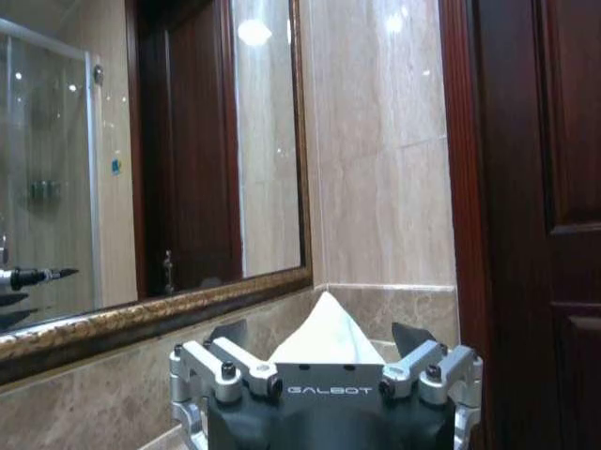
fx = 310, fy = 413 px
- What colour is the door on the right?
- The door is a dark reddish brown.
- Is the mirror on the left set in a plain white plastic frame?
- No, its frame is ornate and gold-brown.
- I want to know how far the white point located at column 327, row 330 is from the camera. Use millimeters.
- The image puts the white point located at column 327, row 330 at a depth of 564 millimetres.
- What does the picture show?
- Your gripper is in front of a white pointed item in a room with stone-tiled walls, a large framed mirror on the left and a dark wooden door on the right.
